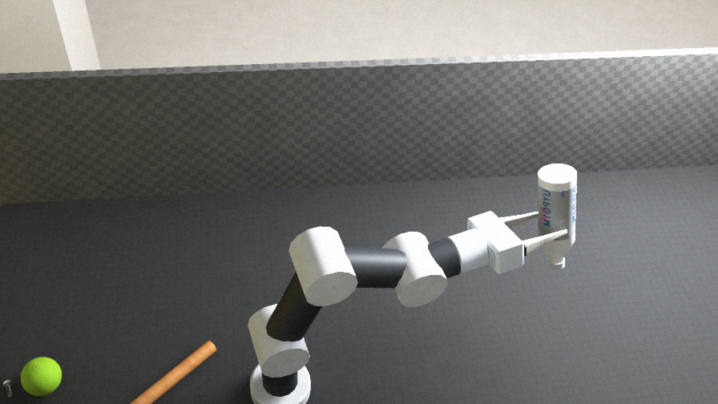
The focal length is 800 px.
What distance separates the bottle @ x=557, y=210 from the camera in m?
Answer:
1.31 meters.
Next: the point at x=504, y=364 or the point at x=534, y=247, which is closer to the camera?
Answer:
The point at x=534, y=247.
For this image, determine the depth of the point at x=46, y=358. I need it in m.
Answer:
1.43 meters.
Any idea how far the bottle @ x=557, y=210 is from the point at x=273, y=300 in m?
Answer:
0.60 meters.
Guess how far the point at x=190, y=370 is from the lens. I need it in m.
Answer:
1.47 meters.
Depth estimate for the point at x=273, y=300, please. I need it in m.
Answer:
1.60 meters.
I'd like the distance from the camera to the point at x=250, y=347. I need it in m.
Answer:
1.53 meters.
